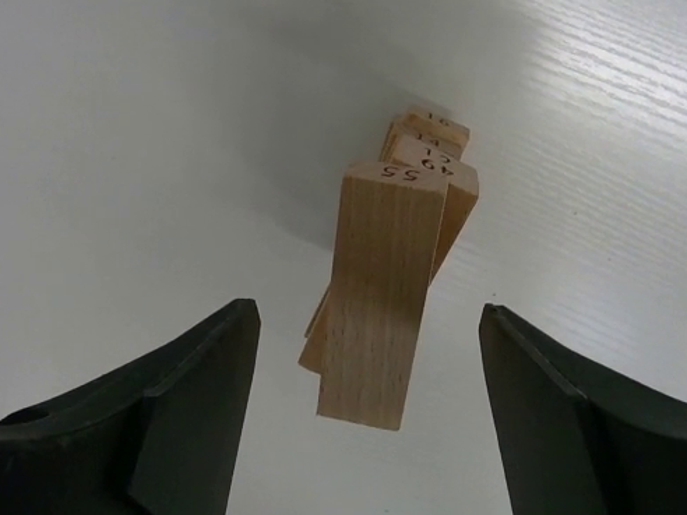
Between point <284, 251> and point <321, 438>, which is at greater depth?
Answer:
Point <321, 438>.
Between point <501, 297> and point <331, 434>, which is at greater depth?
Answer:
Point <331, 434>.
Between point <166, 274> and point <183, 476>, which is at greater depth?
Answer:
Point <166, 274>.
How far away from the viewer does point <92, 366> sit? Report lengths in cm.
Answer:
31.5 centimeters.
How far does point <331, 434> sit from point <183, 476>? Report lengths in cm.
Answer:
21.7 centimeters.
